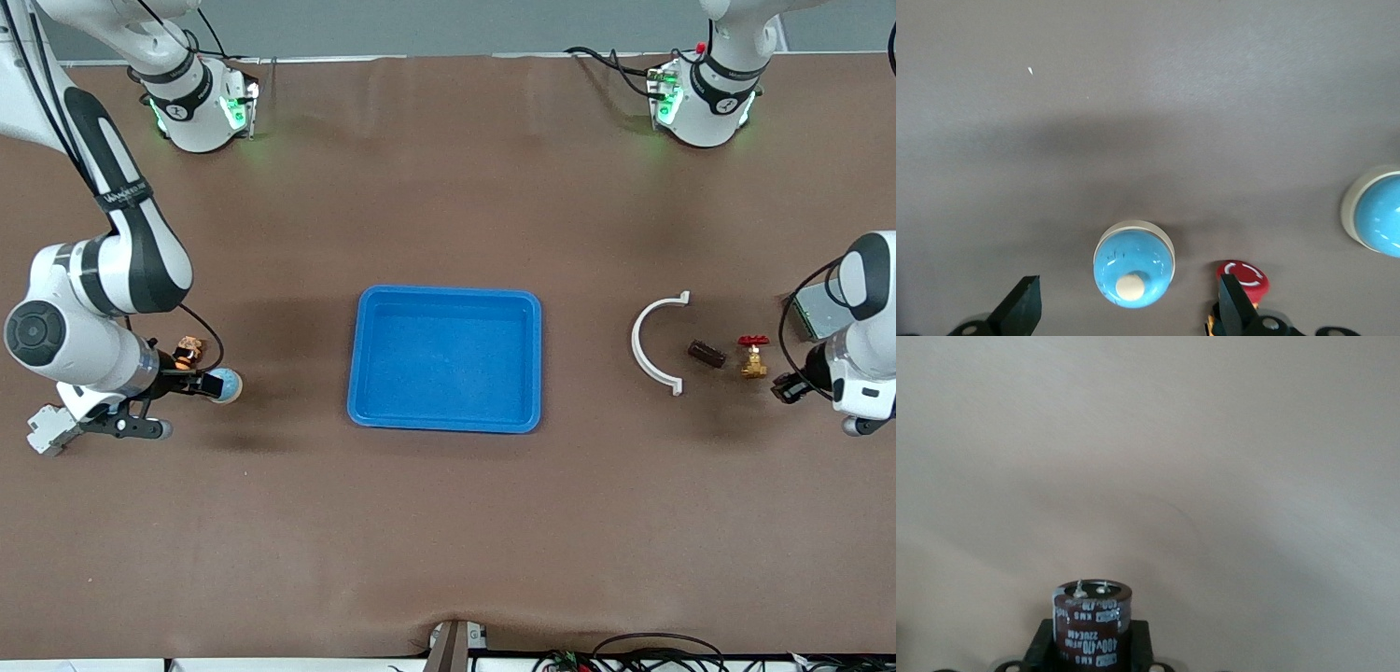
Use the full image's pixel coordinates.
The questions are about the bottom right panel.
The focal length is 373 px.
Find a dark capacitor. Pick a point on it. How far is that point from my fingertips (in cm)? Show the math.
Where the fingertips would meet: at (1093, 654), depth ≈ 16.4 cm
Dark capacitor: at (1092, 648), depth ≈ 12.8 cm
Ahead = object depth − fingertip depth = 12.8 − 16.4 = -3.6 cm
Right of the fingertips ≈ 0.2 cm
Down from the fingertips ≈ -1.6 cm
Distance = √(ahead² + right² + down²) = √((-3.6)² + 0.2² + (-1.6)²) = 3.9 cm
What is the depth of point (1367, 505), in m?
0.221
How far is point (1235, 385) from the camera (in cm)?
20.8
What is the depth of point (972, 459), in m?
0.217
